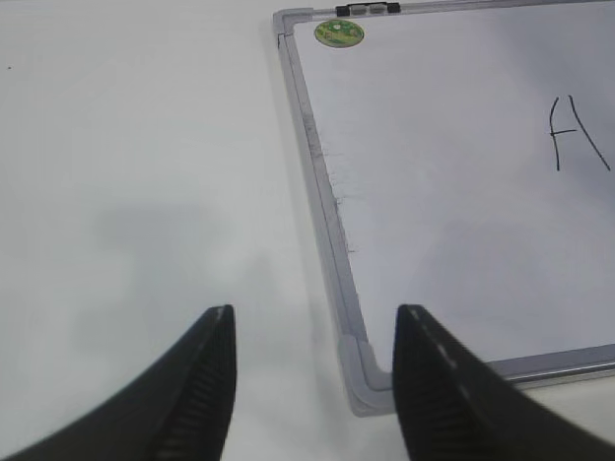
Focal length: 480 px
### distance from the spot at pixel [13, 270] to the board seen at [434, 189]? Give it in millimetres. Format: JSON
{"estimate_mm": 324}

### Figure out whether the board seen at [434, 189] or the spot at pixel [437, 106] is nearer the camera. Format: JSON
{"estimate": "board seen at [434, 189]"}

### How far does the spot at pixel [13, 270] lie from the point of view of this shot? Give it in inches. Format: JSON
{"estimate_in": 13.8}

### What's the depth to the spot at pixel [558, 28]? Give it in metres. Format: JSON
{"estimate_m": 0.540}

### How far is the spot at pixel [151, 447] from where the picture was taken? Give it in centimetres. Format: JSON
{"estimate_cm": 6.5}

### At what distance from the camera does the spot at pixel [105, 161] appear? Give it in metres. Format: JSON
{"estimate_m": 0.413}

